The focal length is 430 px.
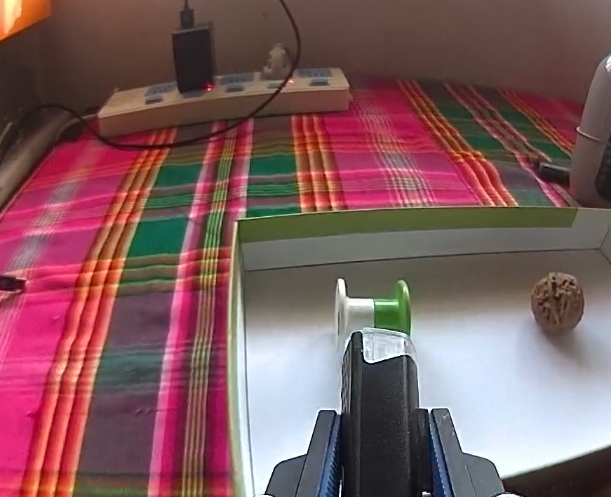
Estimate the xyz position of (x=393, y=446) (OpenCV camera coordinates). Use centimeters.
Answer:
(2.0, 4.8, 9.6)

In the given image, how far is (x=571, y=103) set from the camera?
1.677 feet

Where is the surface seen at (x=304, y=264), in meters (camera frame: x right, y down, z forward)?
(-0.001, 0.009, 0.236)

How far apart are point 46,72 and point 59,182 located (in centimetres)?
23.6

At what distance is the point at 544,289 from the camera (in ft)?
0.630

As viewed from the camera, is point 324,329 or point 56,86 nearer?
point 324,329

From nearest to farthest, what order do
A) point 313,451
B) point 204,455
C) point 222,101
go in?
1. point 313,451
2. point 204,455
3. point 222,101

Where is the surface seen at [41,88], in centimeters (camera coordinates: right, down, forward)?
(-34.6, -21.4, 45.5)

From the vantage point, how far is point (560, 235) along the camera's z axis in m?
0.239

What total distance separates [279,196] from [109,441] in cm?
19.0

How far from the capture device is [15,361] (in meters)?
0.196

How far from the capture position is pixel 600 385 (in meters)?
0.169

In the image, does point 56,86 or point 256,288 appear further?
point 56,86

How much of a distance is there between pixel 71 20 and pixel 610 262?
24.07 inches

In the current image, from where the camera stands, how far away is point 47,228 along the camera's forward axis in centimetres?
28.5

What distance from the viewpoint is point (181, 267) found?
9.65 inches

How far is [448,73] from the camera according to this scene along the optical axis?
1.681 feet

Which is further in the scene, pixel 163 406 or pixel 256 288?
pixel 256 288

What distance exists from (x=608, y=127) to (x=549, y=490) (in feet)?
0.826

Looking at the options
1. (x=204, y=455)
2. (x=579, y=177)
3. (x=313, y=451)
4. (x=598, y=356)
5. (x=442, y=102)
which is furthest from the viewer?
(x=442, y=102)

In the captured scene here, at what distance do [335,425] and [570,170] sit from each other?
29.5 centimetres

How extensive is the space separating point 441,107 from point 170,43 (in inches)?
12.92

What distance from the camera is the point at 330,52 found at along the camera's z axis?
49.5 centimetres
